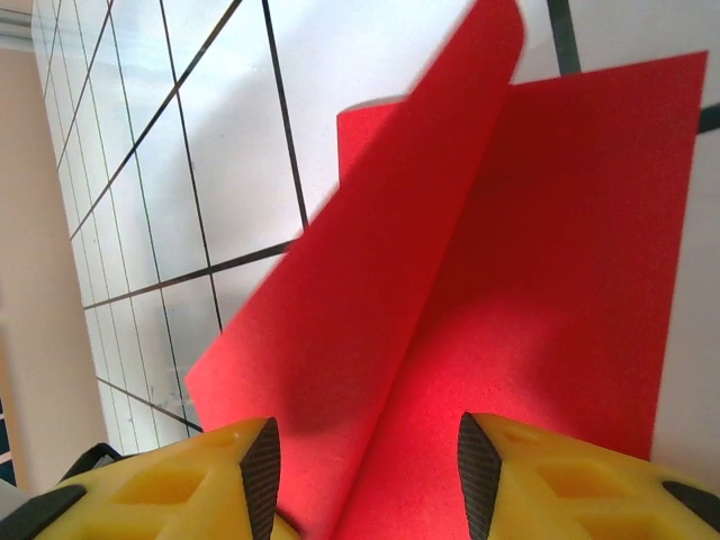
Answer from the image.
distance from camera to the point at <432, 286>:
0.118 meters.
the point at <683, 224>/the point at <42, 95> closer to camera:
The point at <683, 224>.
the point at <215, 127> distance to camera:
0.208 meters.
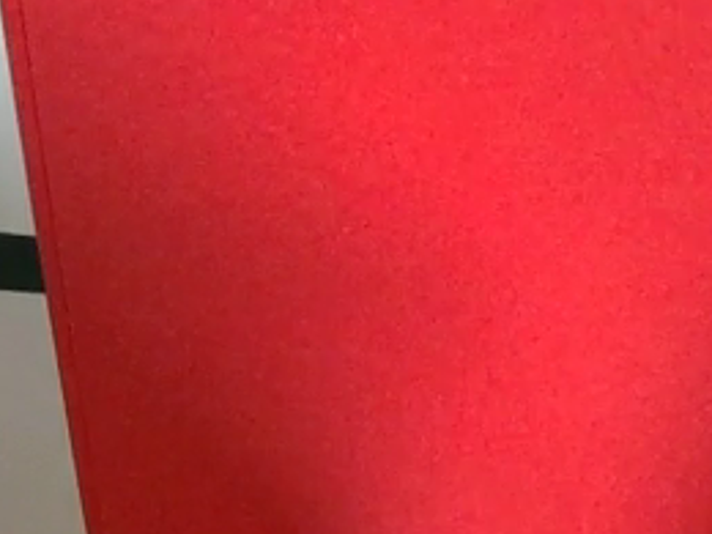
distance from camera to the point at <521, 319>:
0.112 meters.
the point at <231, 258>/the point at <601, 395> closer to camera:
The point at <231, 258>.
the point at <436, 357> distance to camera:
0.106 meters.
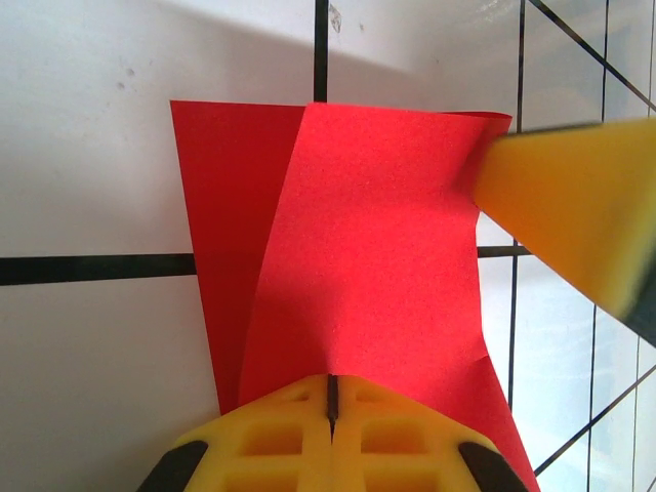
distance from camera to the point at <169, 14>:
0.070 meters.
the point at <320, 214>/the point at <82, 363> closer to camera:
The point at <82, 363>.
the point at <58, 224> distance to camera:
0.061 meters.
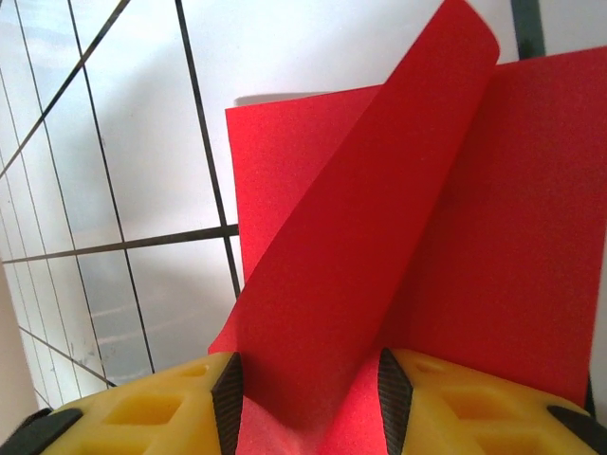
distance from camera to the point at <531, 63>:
0.062 meters.
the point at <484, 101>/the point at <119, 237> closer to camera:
The point at <484, 101>.
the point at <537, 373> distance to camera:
0.070 meters.
